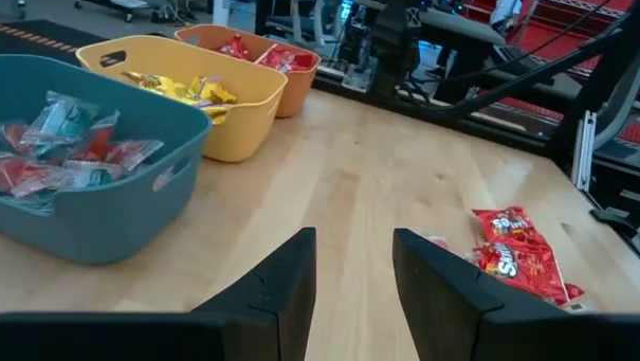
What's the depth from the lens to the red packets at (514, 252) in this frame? roughly 12.5 inches
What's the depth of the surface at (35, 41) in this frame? roughly 105.3 inches
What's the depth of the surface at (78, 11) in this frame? roughly 141.0 inches
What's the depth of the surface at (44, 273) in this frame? roughly 9.1 inches
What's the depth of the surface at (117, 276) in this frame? roughly 9.6 inches
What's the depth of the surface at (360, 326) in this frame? roughly 9.9 inches
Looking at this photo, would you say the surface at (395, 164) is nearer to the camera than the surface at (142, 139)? no
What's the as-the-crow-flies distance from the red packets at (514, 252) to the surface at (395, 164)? roughly 8.2 inches
